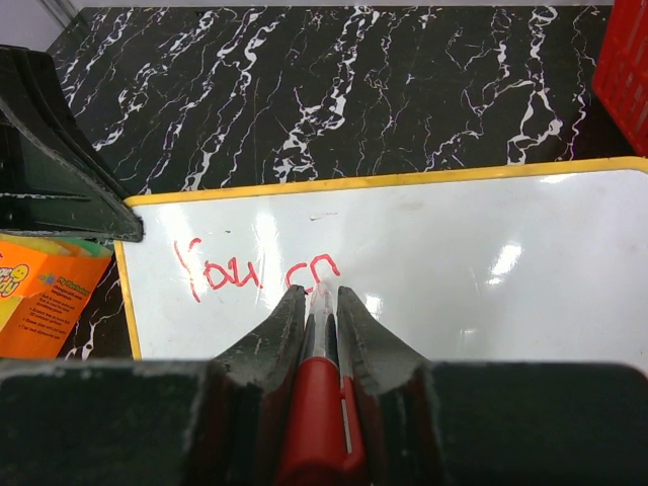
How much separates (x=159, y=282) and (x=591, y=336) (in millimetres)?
240

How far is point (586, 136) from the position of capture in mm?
362

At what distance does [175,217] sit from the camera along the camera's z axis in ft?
0.77

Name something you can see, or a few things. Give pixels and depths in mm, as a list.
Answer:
- red marker [320, 405]: 77 mm

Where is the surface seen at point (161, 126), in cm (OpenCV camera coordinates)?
(-20.7, -15.1, 49.2)

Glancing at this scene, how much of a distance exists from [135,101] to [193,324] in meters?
0.41

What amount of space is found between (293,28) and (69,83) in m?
0.34

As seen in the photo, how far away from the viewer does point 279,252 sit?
0.728 ft

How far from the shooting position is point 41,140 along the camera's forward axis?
0.21 meters

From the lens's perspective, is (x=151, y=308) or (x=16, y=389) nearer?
(x=16, y=389)

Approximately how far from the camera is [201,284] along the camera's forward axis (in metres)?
0.24

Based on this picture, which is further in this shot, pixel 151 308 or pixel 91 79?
pixel 91 79

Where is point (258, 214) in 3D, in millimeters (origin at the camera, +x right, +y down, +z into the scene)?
(-39, -19, 224)

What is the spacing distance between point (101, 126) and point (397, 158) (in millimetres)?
392

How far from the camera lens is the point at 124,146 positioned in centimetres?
48.7

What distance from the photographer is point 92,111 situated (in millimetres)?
534

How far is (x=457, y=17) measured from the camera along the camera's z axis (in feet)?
1.55

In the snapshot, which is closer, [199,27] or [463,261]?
[463,261]
